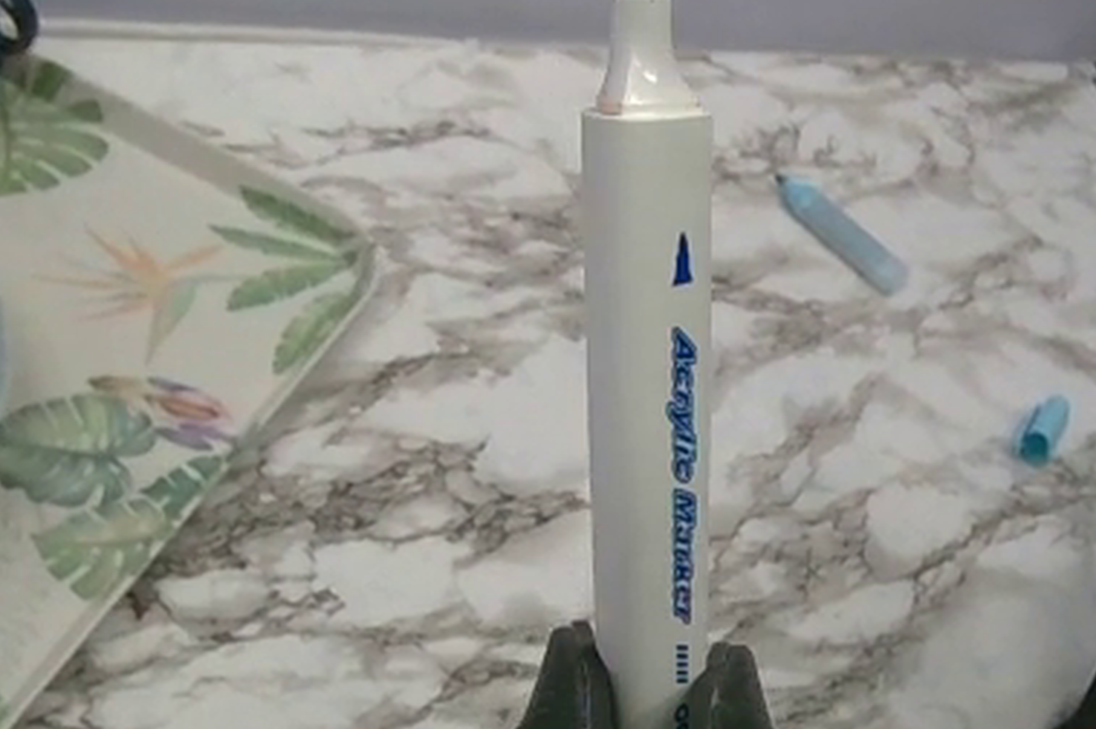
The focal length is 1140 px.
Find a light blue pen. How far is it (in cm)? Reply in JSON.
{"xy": [805, 201], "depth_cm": 68.8}
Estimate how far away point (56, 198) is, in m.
0.52
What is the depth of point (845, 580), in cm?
55.0
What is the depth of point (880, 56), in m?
0.82
